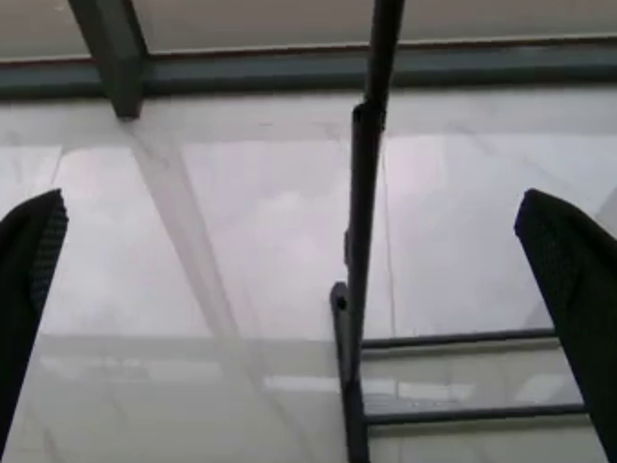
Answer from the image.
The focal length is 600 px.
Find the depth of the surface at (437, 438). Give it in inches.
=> It's 34.8 inches away.
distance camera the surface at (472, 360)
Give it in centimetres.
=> That's 92.8 centimetres.
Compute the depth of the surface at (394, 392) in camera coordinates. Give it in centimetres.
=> It's about 91.7 centimetres away.
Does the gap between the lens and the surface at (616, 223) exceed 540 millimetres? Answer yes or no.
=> yes
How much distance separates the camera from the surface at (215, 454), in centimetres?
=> About 84.5 centimetres.
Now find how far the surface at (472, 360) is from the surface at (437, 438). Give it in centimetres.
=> The distance is about 12.8 centimetres.
